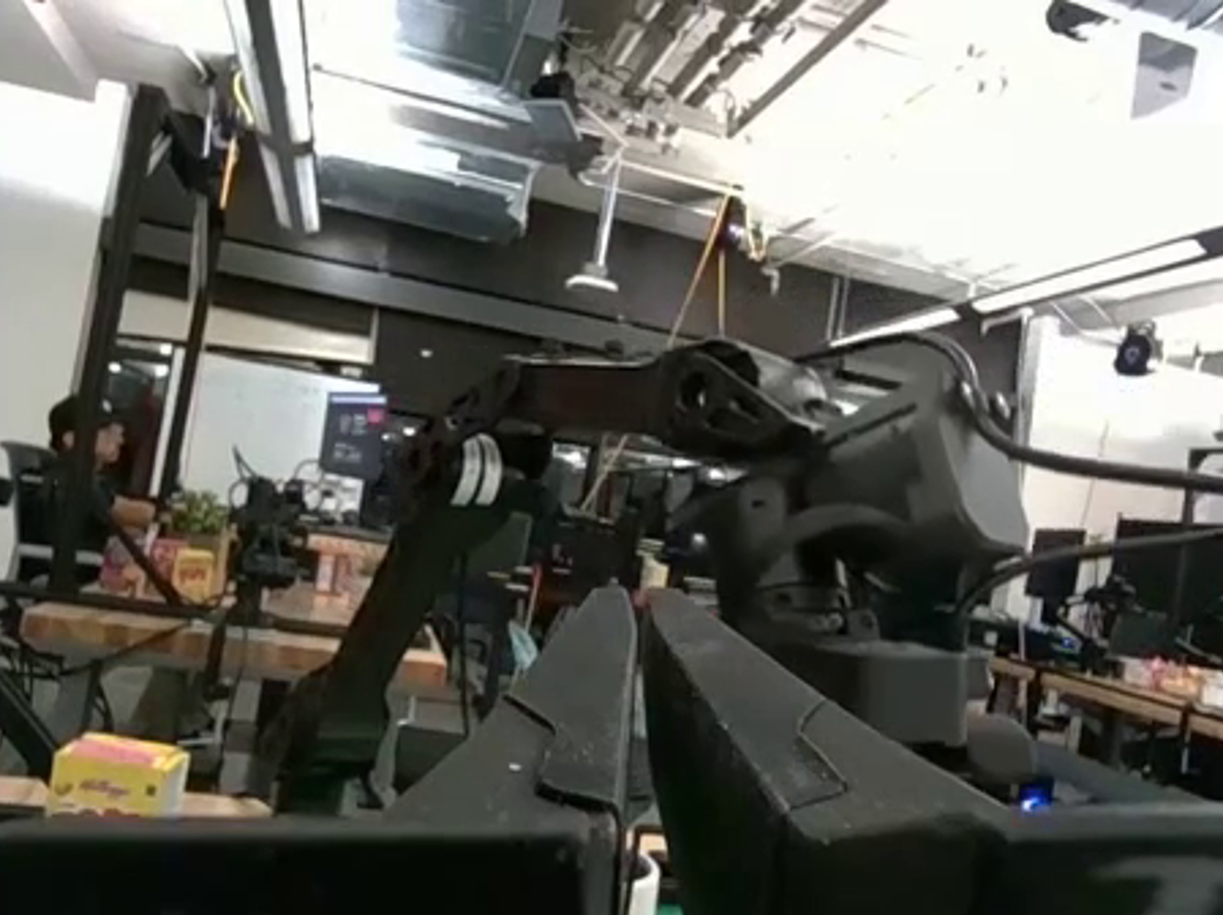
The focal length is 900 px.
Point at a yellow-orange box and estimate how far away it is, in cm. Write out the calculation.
Location: (118, 774)
Edges: (54, 772), (187, 777)
Span in the image = √((187 − 54)² + (777 − 772)²) = 133 px
Real span ≈ 8.3 cm
Depth = focal length × real span / span in the image = 900 × 8.3 / 133 = 56.2 cm
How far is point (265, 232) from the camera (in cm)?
522.6
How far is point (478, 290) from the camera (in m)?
5.339
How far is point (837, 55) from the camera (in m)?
3.542
